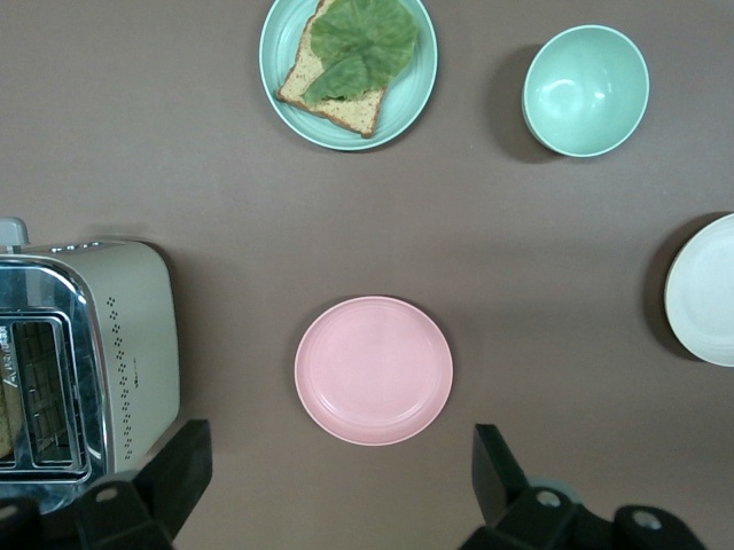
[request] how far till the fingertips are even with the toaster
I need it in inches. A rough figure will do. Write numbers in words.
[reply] nine inches
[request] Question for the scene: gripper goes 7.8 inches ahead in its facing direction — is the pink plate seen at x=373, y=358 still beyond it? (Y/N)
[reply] Y
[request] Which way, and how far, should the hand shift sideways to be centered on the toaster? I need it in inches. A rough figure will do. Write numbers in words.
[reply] nine inches left
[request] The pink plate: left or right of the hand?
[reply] right
